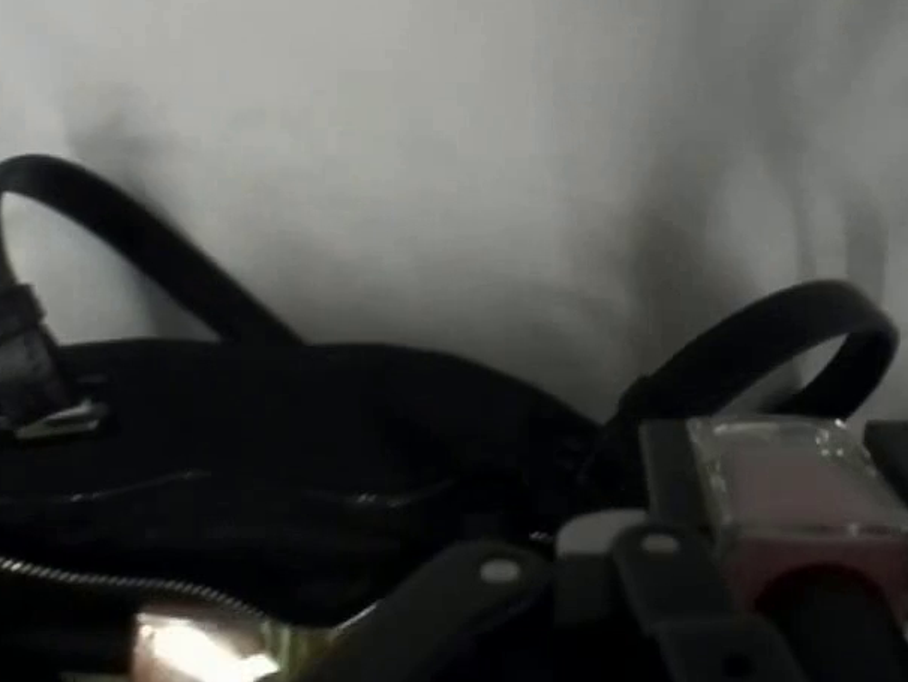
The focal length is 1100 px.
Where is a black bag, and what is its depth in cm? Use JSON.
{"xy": [93, 478], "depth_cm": 26.1}
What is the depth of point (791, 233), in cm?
30.1
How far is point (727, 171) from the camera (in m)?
0.30
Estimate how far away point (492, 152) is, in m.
0.30
